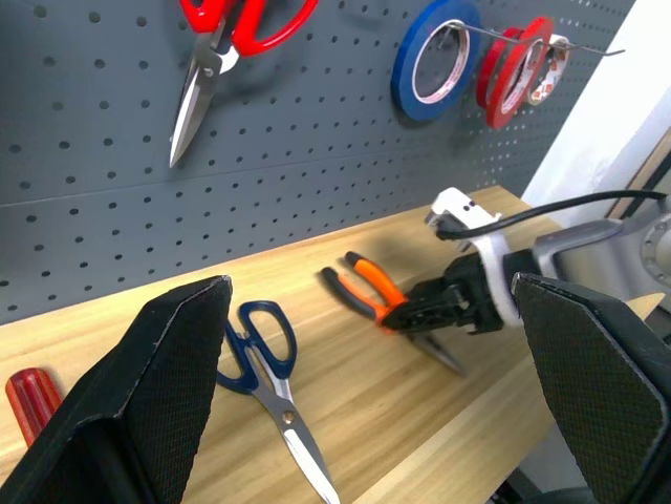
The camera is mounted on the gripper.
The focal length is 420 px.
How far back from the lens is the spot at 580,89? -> About 0.661 meters.
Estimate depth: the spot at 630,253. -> The depth is 0.254 meters.
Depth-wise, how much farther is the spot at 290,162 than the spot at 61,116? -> By about 0.136 meters.
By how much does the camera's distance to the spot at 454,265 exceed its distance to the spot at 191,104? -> The spot at 454,265 is 0.094 meters farther back.
